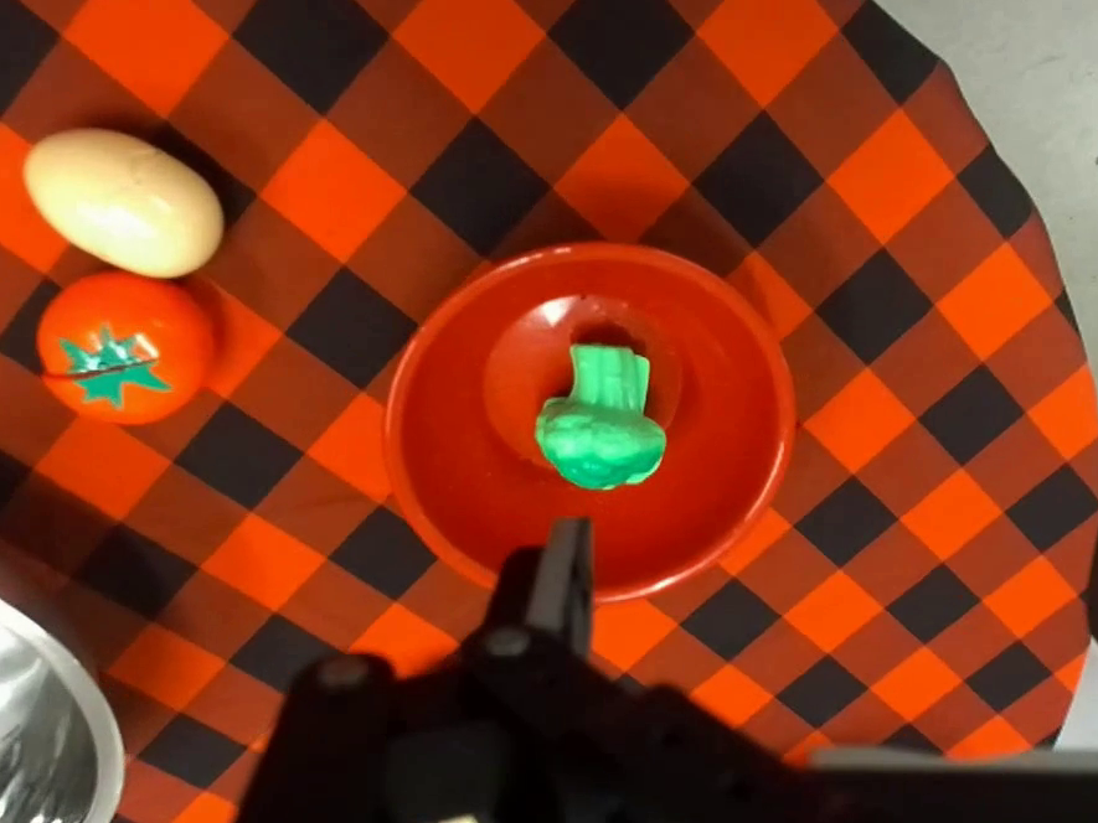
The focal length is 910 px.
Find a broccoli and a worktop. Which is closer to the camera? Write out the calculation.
Broccoli: at (602, 429), depth ≈ 36.6 cm
Worktop: at (949, 298), depth ≈ 41.2 cm
Depths: 36.6 < 41.2
Closer to the camera: broccoli
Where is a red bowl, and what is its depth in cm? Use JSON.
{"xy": [722, 434], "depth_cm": 40.2}
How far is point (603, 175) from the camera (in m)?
0.367
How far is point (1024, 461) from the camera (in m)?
0.459
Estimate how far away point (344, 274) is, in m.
0.370
